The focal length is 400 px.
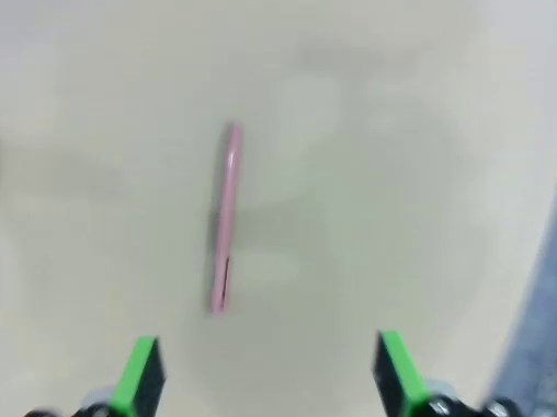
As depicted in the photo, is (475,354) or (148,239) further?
(475,354)

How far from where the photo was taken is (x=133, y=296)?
288mm

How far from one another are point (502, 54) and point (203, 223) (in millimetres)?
270

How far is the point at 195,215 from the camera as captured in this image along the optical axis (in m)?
0.28

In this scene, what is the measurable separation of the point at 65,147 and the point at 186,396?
0.752 feet

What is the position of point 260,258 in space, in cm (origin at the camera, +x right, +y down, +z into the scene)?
(-1.3, 3.7, 29.0)

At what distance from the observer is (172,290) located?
0.29 metres

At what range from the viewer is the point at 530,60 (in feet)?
0.89

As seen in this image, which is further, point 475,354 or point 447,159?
point 475,354

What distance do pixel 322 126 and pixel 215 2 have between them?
0.374 feet

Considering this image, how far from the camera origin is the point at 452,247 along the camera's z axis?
30.3 centimetres

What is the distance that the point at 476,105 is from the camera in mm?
277

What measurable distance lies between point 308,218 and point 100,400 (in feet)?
0.68

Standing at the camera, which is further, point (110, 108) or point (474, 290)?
point (474, 290)

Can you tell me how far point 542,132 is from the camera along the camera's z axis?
11.26 inches

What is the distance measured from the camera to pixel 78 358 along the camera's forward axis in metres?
0.30

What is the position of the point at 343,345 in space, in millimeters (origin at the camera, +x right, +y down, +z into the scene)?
(55, 113, 314)

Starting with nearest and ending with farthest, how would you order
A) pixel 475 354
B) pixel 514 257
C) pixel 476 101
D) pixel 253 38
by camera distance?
pixel 253 38
pixel 476 101
pixel 514 257
pixel 475 354

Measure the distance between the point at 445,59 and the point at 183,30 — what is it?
0.19 metres

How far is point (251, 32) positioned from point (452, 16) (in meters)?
0.15

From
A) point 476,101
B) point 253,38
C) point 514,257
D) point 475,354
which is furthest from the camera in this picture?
point 475,354

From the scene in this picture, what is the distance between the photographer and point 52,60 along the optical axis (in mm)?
242

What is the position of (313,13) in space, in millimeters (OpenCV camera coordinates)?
(25, -135, 252)
